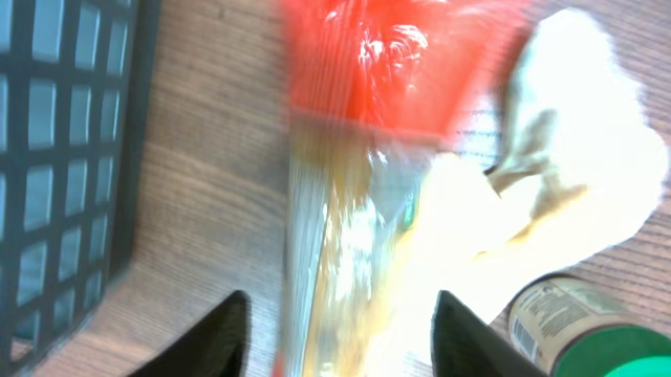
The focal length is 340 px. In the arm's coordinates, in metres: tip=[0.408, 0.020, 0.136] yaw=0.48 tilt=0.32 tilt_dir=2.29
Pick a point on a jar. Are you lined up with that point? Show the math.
Jar: at (577, 325)
Spot straight below the gripper: (350, 212)
Error right in the image ~ 0.123 m
Error up in the image ~ -0.049 m
Image right, in the arm's axes = (cos(yaw), sin(yaw)) = (cos(0.48), sin(0.48)) = (0.887, 0.462)
Image up, in the arm's axes = (-sin(yaw), cos(yaw)) = (-0.462, 0.887)
Move = error right * image right + error up * image up = 0.123 * (0.887, 0.462) + (-0.049) * (-0.462, 0.887) = (0.132, 0.013) m
Target = tip + move = (0.408, 0.020) + (0.132, 0.013) = (0.540, 0.033) m
Distance to move = sqrt(0.132**2 + 0.013**2) = 0.133 m
Lined up (within 0.02 m)? 0.133 >= 0.02, so no
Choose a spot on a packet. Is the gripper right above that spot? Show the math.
Packet: at (356, 211)
Spot straight below the gripper: (350, 212)
Error right in the image ~ 0.003 m
Error up in the image ~ 0.002 m
Image right, in the arm's axes = (cos(yaw), sin(yaw)) = (cos(0.48), sin(0.48)) = (0.887, 0.462)
Image up, in the arm's axes = (-sin(yaw), cos(yaw)) = (-0.462, 0.887)
Move = error right * image right + error up * image up = 0.003 * (0.887, 0.462) + 0.002 * (-0.462, 0.887) = (0.002, 0.003) m
Target = tip + move = (0.408, 0.020) + (0.002, 0.003) = (0.410, 0.023) m
Distance to move = sqrt(0.002**2 + 0.003**2) = 0.004 m
Lined up (within 0.02 m)? 0.004 < 0.02, so yes
